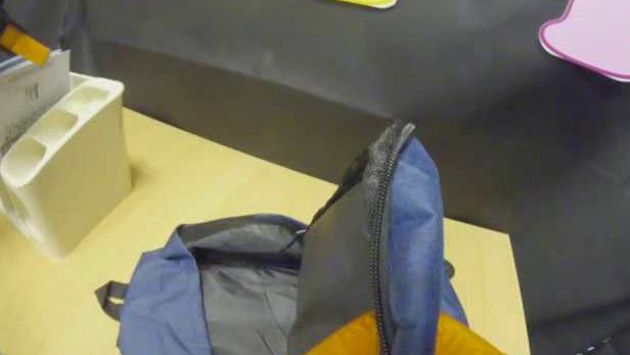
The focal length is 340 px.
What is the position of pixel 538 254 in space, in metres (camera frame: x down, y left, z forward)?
(0.152, -0.380, 0.474)

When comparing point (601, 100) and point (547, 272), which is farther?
point (547, 272)

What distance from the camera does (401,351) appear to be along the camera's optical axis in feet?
0.33

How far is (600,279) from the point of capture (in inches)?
16.21

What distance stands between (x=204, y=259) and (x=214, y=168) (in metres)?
0.26

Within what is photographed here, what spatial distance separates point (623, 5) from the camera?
0.752 feet

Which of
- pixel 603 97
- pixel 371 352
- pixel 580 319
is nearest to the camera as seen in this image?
pixel 371 352

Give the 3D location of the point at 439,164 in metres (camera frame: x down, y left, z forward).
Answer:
(-0.026, -0.193, 0.500)

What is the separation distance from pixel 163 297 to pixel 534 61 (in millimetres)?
572

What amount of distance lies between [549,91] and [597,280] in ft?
1.33

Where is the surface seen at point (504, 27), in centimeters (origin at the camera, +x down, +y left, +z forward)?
(-22.9, -22.9, 34.5)

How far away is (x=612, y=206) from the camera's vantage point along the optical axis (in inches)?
14.49

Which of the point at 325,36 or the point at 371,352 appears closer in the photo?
the point at 371,352

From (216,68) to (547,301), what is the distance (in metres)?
0.82

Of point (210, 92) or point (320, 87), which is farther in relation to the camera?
point (210, 92)

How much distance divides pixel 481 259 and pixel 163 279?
474 millimetres

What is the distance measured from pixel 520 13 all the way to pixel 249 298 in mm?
526

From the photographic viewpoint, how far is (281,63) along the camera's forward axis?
53.8cm

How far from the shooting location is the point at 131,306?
32.7 cm

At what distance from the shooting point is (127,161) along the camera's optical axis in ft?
1.58

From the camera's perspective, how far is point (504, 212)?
493mm

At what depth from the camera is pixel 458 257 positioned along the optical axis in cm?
48.1

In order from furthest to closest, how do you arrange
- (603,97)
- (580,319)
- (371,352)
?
(580,319) > (603,97) > (371,352)
